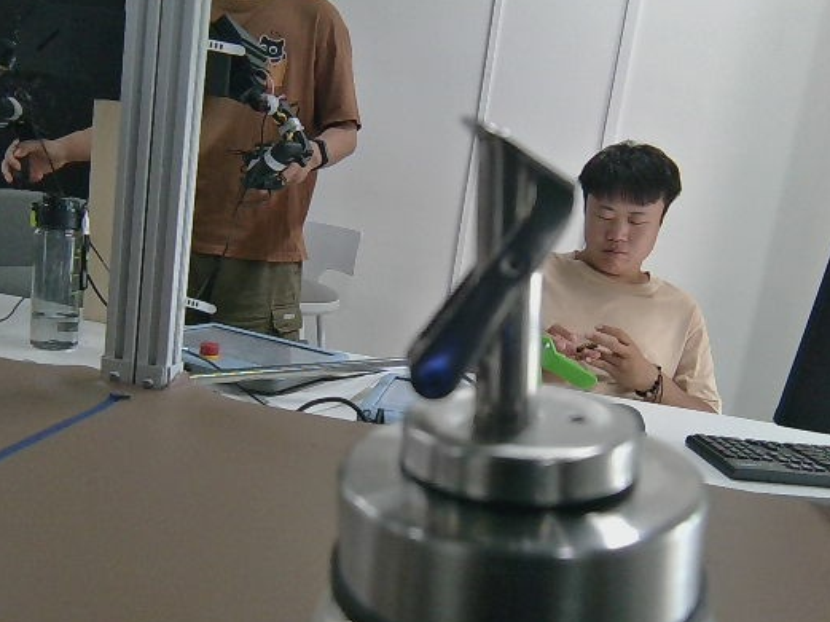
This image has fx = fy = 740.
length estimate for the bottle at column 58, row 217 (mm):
234
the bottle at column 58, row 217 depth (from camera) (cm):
110.6
